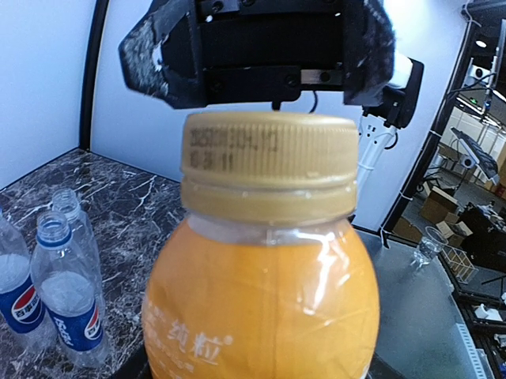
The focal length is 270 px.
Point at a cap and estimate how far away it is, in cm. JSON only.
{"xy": [273, 167], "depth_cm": 5.3}
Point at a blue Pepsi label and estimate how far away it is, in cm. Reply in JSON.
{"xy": [81, 332], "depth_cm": 21.1}
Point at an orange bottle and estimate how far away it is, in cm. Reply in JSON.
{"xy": [262, 290], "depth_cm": 5.4}
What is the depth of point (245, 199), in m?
0.055
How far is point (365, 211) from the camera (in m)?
0.767
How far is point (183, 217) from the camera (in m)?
0.606
